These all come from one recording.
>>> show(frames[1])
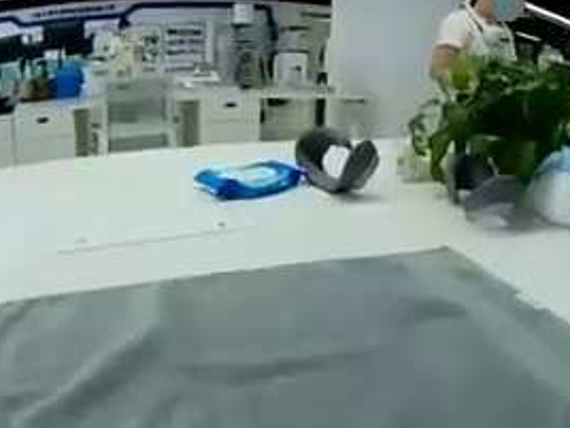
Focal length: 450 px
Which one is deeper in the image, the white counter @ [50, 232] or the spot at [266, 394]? white counter @ [50, 232]
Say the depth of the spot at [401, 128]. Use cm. 335.7
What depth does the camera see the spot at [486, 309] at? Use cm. 42.3
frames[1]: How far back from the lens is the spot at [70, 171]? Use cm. 93.5
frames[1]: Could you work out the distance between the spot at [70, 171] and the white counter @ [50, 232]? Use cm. 39.0
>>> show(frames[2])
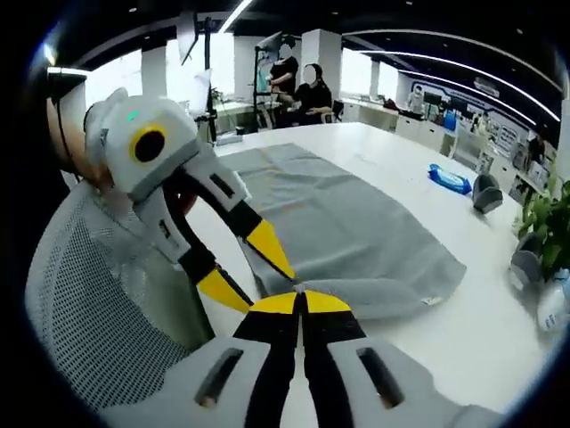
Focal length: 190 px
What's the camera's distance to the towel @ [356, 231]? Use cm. 31.7
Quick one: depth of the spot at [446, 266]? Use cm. 23.9
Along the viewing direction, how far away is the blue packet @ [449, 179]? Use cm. 47.5
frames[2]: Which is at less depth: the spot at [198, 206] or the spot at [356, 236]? spot at [356, 236]
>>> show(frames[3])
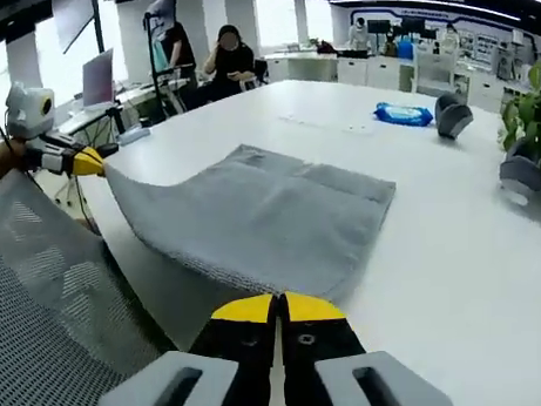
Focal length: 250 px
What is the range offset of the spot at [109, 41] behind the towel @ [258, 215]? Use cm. 275.1
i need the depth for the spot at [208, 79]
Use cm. 222.2
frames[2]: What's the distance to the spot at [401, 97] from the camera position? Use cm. 517.8
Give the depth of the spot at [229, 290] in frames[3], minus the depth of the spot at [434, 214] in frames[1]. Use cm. -45.2
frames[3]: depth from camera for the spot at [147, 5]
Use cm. 326.5
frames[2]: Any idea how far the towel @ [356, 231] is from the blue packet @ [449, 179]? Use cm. 46.2
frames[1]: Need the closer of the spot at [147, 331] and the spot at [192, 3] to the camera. spot at [147, 331]
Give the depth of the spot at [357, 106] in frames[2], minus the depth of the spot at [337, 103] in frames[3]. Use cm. 203.8
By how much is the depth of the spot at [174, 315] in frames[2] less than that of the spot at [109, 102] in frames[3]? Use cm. 62.1
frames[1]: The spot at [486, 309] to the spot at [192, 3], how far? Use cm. 639.1
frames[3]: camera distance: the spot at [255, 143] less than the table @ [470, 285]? No.
